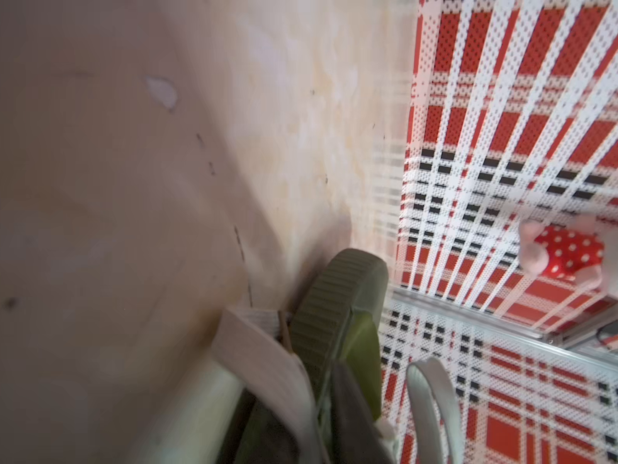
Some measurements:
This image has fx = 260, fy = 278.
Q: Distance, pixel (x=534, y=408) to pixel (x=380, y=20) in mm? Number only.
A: 888
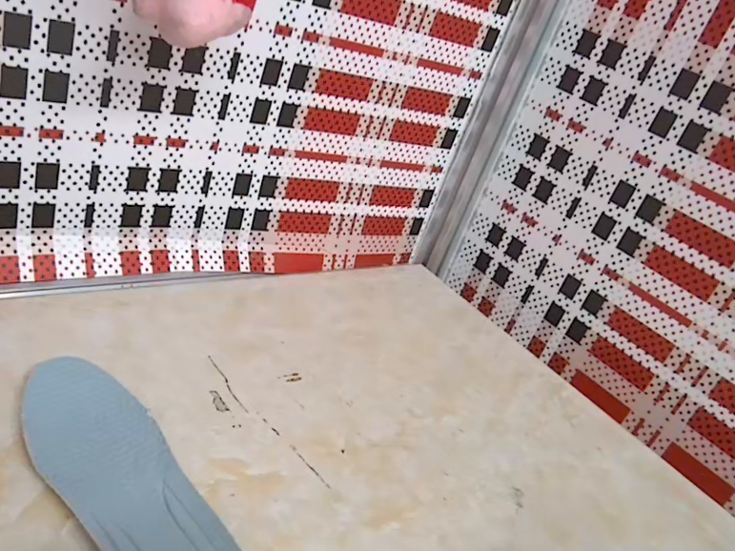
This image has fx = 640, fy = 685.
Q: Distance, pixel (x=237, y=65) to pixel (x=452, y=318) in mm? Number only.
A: 321
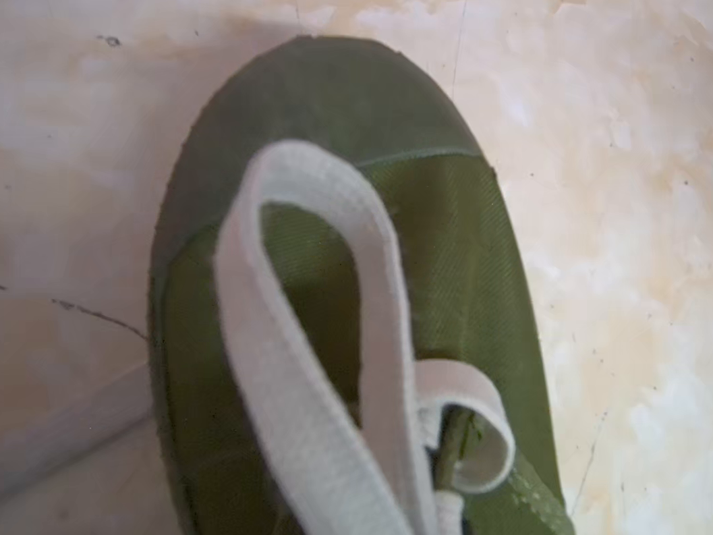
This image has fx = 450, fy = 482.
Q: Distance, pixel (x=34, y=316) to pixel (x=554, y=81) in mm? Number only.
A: 212
